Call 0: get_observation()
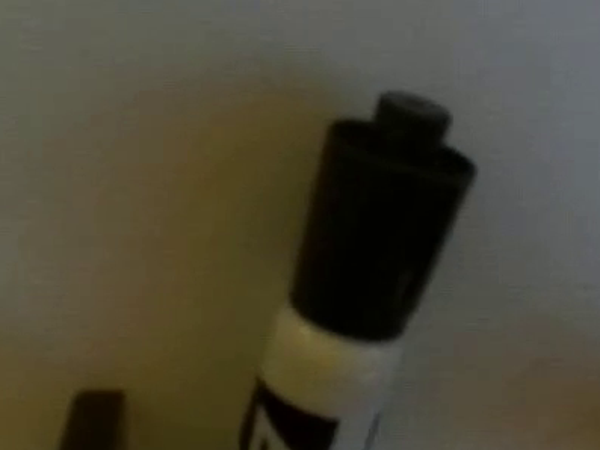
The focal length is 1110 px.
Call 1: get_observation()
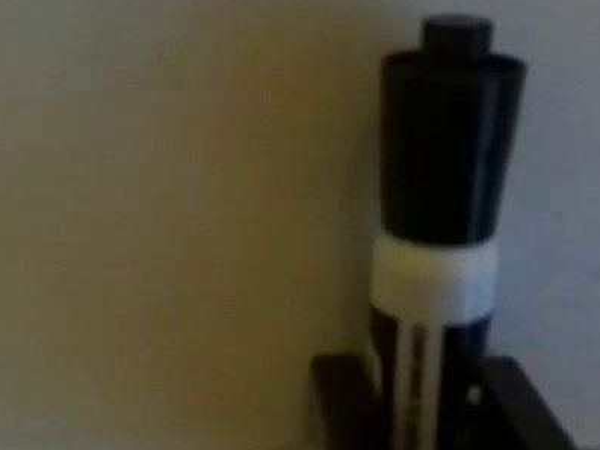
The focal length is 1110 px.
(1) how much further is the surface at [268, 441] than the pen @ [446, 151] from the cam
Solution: The surface at [268, 441] is more remote from the camera than the pen @ [446, 151] by 3.7 cm.
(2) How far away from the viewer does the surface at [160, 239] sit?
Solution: The surface at [160, 239] is at a depth of 17.0 cm.
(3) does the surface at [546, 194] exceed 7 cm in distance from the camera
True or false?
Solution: true
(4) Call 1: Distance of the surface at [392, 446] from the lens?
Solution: Looking through the camera, the surface at [392, 446] is about 15.5 cm away.
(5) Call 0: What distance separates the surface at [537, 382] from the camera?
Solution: The distance between the camera and the surface at [537, 382] comes out to 16.2 cm.
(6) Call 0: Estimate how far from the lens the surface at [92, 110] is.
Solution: The camera sees the surface at [92, 110] at a depth of 14.3 cm.
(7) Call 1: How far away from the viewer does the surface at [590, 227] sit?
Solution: The estimated depth of the surface at [590, 227] from the camera is 17.2 cm.
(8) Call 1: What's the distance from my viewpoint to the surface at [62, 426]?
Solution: From the lens, the surface at [62, 426] is about 18.0 cm away.
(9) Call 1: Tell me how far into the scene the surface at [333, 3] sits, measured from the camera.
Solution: Judging by eye, the surface at [333, 3] is 15.9 cm from the camera.
